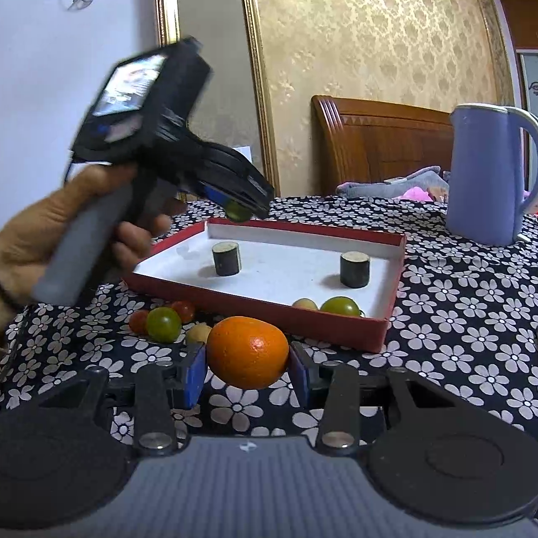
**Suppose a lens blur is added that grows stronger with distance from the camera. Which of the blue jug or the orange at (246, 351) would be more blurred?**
The blue jug

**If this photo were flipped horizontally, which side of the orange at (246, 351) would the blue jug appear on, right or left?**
Left

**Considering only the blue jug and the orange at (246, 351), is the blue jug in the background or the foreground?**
The background

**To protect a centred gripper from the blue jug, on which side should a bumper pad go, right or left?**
Right

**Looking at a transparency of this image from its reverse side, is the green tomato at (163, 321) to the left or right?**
Right

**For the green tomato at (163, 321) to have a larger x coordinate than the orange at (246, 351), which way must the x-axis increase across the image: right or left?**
Left

